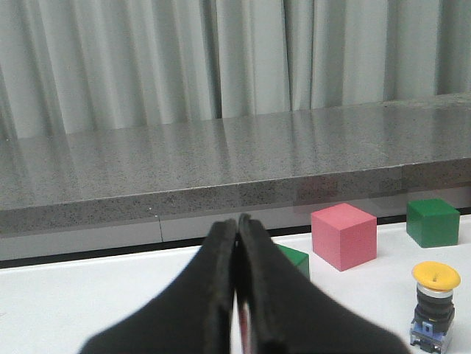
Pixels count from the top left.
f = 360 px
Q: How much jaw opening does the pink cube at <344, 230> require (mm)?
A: 82 mm
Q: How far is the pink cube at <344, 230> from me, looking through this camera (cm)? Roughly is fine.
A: 45 cm
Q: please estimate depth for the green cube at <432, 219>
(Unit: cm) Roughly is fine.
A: 49 cm
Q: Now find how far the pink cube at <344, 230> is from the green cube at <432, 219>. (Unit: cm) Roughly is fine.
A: 13 cm
